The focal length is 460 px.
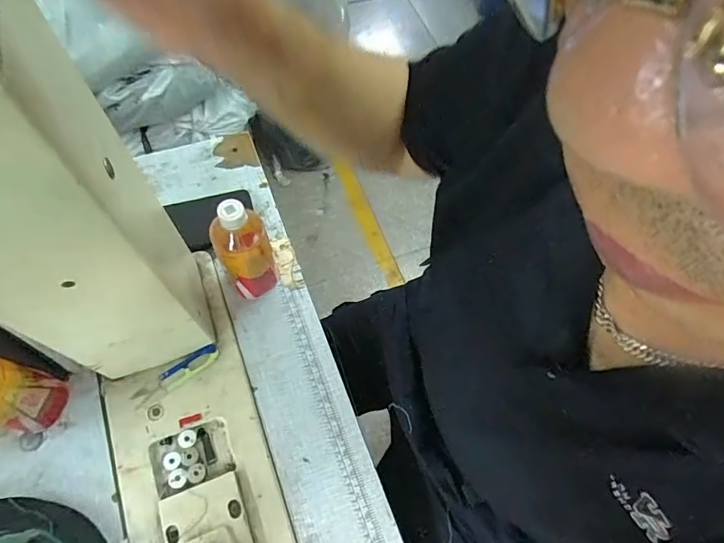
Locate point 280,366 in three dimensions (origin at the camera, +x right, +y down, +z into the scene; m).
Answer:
(-0.111, 0.129, 0.625)

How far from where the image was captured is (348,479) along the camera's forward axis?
57.1cm

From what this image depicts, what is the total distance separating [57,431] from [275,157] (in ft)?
3.520

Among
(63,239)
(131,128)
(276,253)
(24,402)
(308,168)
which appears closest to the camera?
(63,239)

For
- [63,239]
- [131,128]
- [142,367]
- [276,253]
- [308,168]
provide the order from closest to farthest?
[63,239] → [142,367] → [276,253] → [131,128] → [308,168]

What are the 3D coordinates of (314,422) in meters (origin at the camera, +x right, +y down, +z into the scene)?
(-0.062, 0.196, 0.597)

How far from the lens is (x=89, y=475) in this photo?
55.1cm

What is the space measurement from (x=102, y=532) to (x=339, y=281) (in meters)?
1.027

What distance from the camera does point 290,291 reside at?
67.5 centimetres

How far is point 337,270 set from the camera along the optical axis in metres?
1.506

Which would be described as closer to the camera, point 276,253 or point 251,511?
point 251,511

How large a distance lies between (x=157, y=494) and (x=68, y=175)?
1.363 feet

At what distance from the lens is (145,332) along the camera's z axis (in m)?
0.516

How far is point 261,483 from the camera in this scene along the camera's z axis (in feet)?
1.824

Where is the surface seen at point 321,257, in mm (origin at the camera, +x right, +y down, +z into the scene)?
(-133, -46, 1514)

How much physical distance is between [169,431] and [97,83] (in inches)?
32.07

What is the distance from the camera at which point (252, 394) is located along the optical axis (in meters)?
0.605

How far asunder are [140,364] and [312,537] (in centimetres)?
30.0

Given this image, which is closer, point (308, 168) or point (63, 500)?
point (63, 500)

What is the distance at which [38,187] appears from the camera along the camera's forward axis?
0.285m

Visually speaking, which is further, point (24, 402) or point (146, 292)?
point (24, 402)

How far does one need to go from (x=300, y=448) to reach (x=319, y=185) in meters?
1.109

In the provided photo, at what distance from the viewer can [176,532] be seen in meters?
0.522
